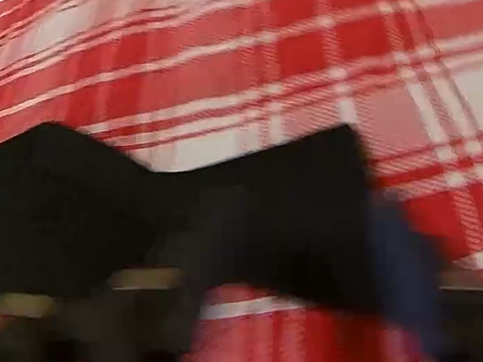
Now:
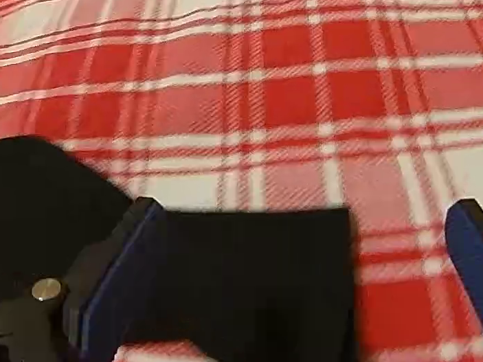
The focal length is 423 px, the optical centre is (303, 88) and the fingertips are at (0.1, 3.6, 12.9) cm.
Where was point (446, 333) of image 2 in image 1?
[476, 240]
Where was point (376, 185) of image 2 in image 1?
[390, 113]
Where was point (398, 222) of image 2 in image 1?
[414, 143]
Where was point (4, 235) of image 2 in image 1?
[41, 220]
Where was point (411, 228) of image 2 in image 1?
[428, 147]
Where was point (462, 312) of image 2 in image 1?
out of view
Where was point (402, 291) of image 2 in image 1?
[426, 205]
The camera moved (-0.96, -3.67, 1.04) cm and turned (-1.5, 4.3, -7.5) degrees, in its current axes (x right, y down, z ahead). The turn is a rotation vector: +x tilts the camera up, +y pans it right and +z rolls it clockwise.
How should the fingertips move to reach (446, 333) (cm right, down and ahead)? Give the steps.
Same point in image 1: (476, 240)
Lens distortion: too large to triangulate
Estimated depth ≈ 15.1 cm
Right of the camera ≈ 6.1 cm
Down from the camera ≈ 10.4 cm
From the fingertips = (right, down, depth) - fingertips = (6.1, 10.4, 15.1) - (0.1, 3.6, 12.9) = (6.0, 6.8, 2.2) cm
Between the fingers? no
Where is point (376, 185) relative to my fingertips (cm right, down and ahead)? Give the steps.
Same point in image 1: (390, 113)
Lens distortion: small
With the camera's turn undone = (390, 113) rotated by (1.5, -4.3, 7.5) degrees = (354, 111)
Shift in y = 111 - 185 = -74 px
Pixels from centre = 111 - 88 = 23 px
Depth = (focal length · move down - pixels from centre · move ahead) / shift = (423 · (-3.67) - 23 · 1.04) / (-74) = (-1552.41 - 23.92) / (-74) = -1576.33 / (-74) = 21.3 cm
Right of the camera ≈ 3.8 cm
Down from the camera ≈ 5.0 cm
From the fingertips = (right, down, depth) - fingertips = (3.8, 5.0, 21.3) - (0.1, 3.6, 12.9) = (3.7, 1.4, 8.4) cm
Between the fingers? no
